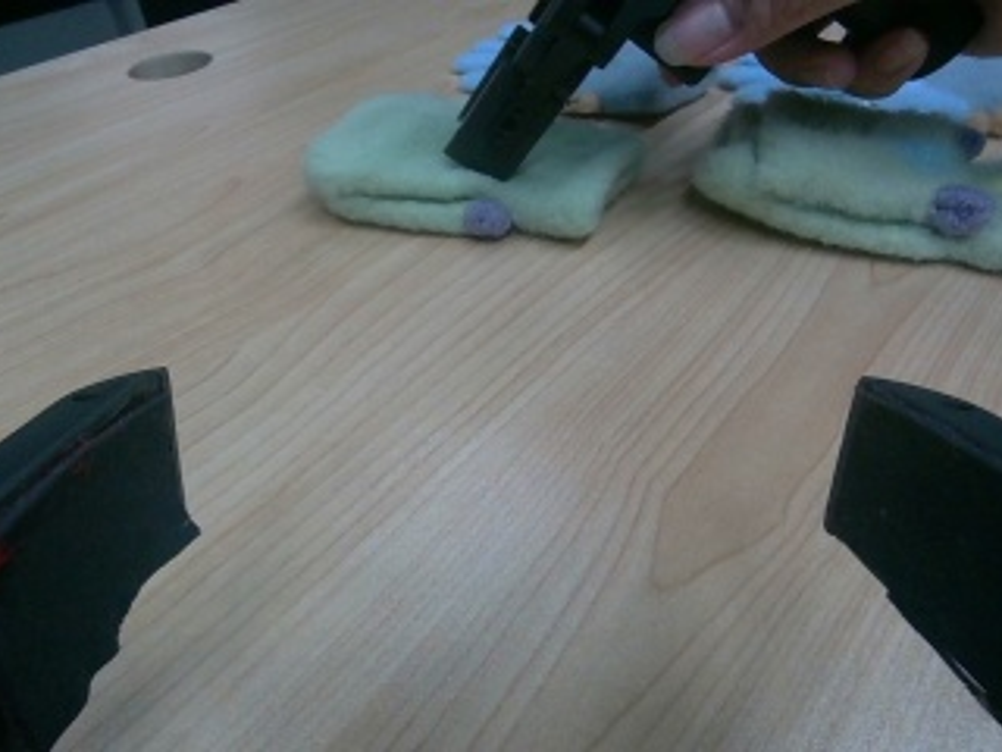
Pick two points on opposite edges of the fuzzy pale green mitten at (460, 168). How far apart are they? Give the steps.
Real size ≈ 10.9 cm
Edges: (310, 145), (616, 193)
Apparent size = √((616 − 310)² + (193 − 145)²) = 310 px
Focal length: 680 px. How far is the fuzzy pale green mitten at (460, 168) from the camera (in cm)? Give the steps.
Distance from the camera = focal length × real size ÷ apparent size = 680 × 10.9 ÷ 310 = 23.9 cm
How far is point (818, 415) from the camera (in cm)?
16.5
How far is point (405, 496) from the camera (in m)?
0.156
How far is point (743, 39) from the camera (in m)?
0.191
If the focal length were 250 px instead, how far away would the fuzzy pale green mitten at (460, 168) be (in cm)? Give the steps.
Distance from the camera = focal length × real size ÷ apparent size = 250 × 10.9 ÷ 310 = 8.8 cm
